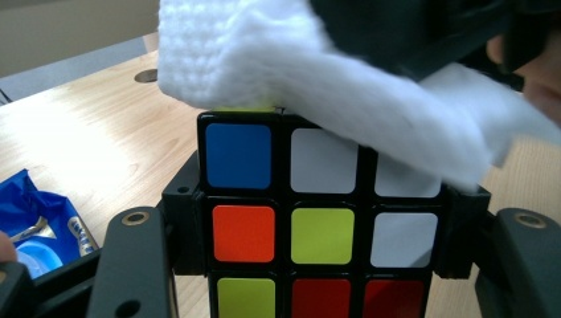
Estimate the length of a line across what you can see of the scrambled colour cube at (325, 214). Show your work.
Real size ≈ 6.3 cm
Opposite edges: (199, 214), (442, 214)
Size in the image = 442 - 199 = 243 px
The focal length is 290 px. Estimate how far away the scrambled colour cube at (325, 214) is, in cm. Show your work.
Depth = focal length × real size / size in the image = 290 × 6.3 / 243 = 7.5 cm
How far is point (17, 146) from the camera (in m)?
0.303
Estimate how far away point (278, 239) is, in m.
0.077
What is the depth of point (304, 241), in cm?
7.7
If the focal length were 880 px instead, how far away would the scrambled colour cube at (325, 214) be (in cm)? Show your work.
Depth = focal length × real size / size in the image = 880 × 6.3 / 243 = 22.8 cm
